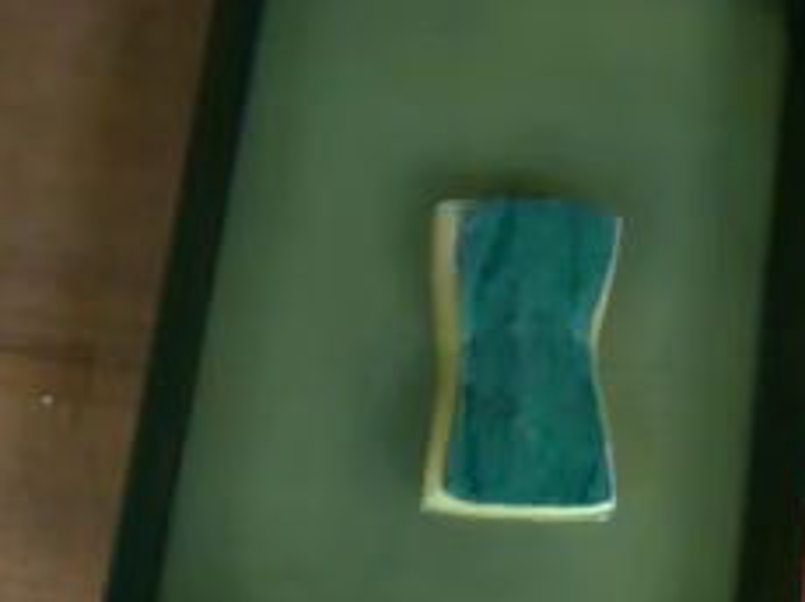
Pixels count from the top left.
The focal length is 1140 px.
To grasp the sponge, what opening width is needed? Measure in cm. 4.5
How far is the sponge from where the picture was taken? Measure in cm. 33.0
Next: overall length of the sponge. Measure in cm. 9.1
